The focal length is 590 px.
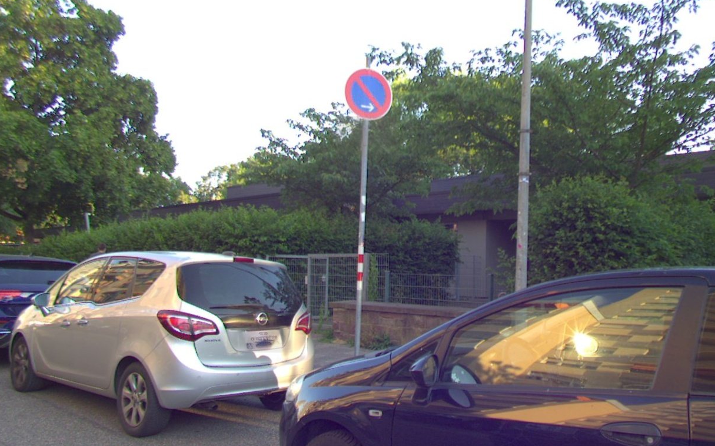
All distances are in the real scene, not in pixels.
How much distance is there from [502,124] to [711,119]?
11.7ft

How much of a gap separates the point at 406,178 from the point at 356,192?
2.26 m

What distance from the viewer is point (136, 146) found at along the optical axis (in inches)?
1179

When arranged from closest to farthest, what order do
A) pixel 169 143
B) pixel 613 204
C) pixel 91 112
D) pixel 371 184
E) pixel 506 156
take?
pixel 613 204
pixel 506 156
pixel 371 184
pixel 91 112
pixel 169 143

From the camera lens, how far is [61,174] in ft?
68.1

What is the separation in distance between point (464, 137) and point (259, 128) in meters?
6.44

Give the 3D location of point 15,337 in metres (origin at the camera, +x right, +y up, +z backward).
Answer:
(-3.95, -1.30, -7.11)

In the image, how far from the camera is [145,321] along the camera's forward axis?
507 cm

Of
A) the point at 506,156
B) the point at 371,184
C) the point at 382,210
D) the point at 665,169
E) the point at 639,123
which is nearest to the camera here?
the point at 639,123

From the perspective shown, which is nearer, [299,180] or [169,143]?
[299,180]

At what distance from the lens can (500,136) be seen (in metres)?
11.5

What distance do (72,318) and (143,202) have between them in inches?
816

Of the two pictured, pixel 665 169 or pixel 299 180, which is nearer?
pixel 665 169

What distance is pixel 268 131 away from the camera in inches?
662

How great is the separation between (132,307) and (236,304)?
918 mm

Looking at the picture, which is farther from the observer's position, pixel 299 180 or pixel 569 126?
pixel 299 180

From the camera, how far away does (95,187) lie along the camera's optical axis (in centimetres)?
2390

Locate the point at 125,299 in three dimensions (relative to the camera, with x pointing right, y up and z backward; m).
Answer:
(-2.03, -0.66, -5.33)

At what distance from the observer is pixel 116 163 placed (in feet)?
76.8

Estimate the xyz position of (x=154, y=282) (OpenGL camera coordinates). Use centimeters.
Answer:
(-176, -51, -526)

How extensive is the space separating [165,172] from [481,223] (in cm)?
1592

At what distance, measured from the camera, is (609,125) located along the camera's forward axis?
9491 mm

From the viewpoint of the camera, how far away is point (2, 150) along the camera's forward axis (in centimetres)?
2030
